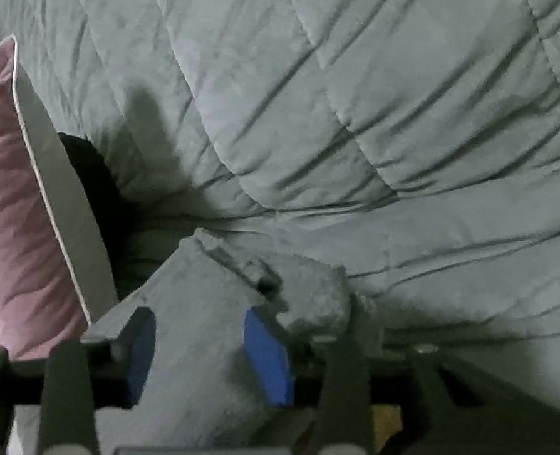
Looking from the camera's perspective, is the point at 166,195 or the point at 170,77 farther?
the point at 166,195

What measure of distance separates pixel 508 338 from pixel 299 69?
213 millimetres

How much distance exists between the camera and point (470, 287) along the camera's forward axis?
275mm

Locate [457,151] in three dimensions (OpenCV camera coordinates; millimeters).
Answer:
(104, -42, 255)

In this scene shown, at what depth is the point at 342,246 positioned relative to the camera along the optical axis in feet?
1.20

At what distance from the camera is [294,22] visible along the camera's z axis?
26.9cm

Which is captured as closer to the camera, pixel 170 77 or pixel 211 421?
pixel 211 421

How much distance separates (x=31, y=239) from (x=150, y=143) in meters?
0.16

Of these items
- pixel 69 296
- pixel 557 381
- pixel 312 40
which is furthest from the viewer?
pixel 69 296

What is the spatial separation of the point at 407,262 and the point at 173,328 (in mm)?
184

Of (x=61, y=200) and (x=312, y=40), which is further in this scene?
(x=61, y=200)

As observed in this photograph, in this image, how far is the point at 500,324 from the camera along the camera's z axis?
0.849 feet

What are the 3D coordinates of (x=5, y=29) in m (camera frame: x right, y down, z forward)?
(-0.432, -0.322, 0.608)

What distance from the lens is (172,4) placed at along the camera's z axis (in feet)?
1.11

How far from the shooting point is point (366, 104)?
267 mm

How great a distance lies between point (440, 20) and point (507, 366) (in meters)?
0.19

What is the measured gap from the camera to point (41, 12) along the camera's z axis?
0.50 metres

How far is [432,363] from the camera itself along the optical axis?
8.4 cm

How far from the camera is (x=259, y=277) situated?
193mm

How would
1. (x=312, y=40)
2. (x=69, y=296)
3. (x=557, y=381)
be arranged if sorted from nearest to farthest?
(x=557, y=381) < (x=312, y=40) < (x=69, y=296)

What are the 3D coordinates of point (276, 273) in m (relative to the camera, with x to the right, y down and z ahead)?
(-0.001, 0.019, 0.194)

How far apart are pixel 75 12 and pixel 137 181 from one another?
0.715ft
